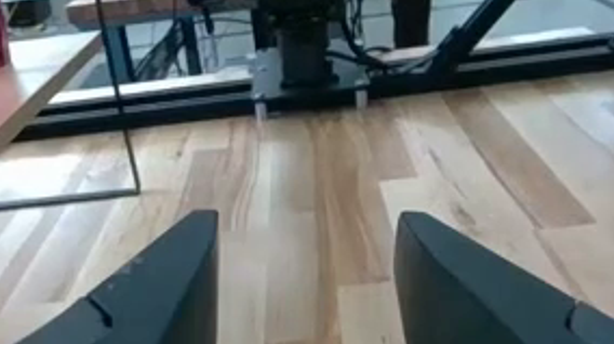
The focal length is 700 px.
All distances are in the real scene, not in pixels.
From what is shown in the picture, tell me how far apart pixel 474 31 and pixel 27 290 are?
51.1 cm

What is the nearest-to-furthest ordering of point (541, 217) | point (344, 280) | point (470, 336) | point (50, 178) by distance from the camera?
point (470, 336)
point (344, 280)
point (541, 217)
point (50, 178)

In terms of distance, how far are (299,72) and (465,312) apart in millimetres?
686

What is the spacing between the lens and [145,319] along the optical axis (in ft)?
0.23

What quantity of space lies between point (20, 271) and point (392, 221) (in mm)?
272

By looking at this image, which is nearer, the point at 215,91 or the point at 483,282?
the point at 483,282

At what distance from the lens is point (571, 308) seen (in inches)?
3.02

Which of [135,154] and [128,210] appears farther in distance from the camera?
[135,154]

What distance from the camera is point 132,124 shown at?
772 mm

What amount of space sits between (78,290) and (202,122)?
0.33m

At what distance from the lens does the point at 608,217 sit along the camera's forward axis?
1.585ft

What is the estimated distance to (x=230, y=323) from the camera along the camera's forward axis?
0.42 m

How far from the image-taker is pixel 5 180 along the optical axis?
667 millimetres

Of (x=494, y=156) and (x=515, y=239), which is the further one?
(x=494, y=156)

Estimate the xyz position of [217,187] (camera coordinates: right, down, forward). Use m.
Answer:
(-0.078, 0.012, 0.602)

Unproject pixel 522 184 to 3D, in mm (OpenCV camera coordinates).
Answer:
(161, 9, 543)

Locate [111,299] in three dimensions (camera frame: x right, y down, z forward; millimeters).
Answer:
(-21, 14, 75)

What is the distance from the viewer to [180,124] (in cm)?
76.3

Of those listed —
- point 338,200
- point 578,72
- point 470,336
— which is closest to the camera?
point 470,336

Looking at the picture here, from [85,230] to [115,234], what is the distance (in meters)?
0.03

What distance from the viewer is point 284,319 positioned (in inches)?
16.47

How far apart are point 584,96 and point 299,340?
43.8 centimetres

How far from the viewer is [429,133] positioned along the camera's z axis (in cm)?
65.6
